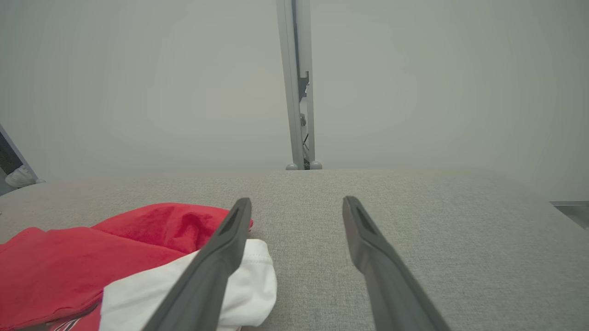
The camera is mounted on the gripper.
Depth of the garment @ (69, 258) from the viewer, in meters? 0.195 meters
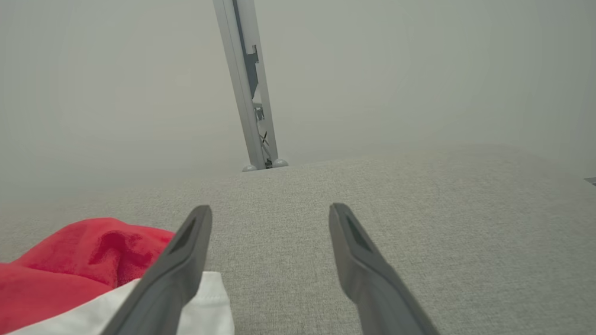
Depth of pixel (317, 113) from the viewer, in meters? 0.681 meters
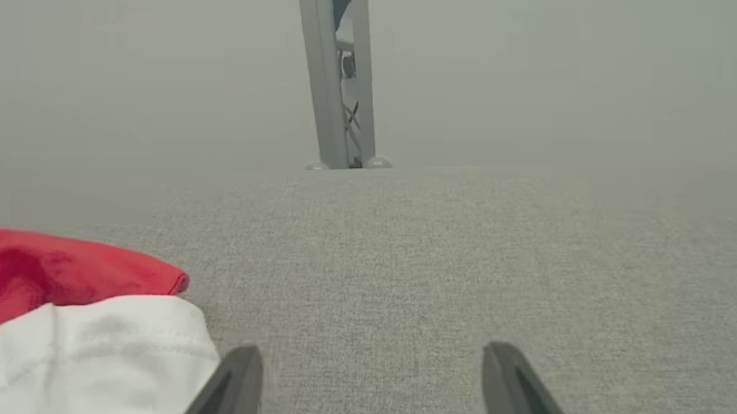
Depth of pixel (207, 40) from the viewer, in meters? 0.653 meters
